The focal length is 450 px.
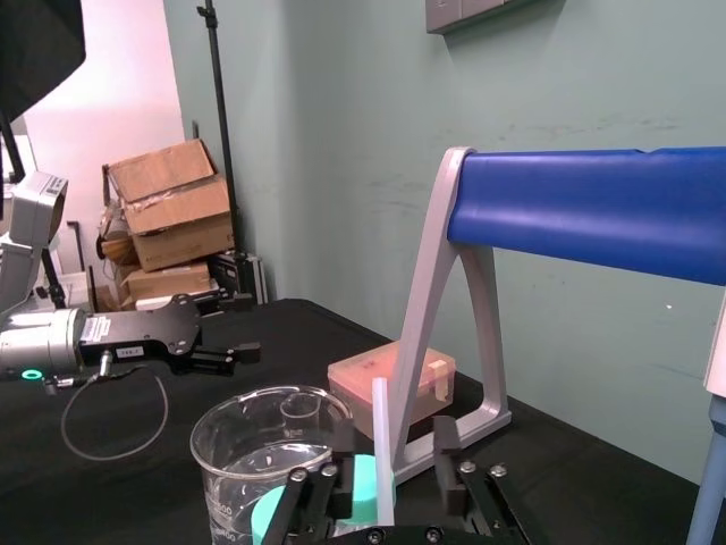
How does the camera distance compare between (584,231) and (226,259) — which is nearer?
(584,231)

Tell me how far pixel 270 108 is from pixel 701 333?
1338 mm

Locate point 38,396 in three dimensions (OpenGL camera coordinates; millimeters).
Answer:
(-408, -145, -548)

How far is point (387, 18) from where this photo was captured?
0.936m

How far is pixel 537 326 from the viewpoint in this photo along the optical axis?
2.549 feet

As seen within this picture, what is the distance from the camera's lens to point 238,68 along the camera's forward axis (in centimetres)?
163.1

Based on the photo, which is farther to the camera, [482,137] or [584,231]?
[482,137]

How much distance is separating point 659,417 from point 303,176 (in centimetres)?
109.3

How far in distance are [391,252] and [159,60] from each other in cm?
207.7

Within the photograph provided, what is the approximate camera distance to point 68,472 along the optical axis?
408 millimetres

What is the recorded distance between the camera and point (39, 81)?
1.033 m

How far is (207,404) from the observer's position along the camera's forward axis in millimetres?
515

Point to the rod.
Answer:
[382, 455]

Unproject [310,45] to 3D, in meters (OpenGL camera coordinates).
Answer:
(-0.155, 0.634, -1.205)

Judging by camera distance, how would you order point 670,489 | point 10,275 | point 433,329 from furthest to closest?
point 433,329
point 670,489
point 10,275

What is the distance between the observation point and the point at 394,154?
3.278ft

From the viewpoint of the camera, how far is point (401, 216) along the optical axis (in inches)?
40.19

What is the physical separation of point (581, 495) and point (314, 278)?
1147 mm
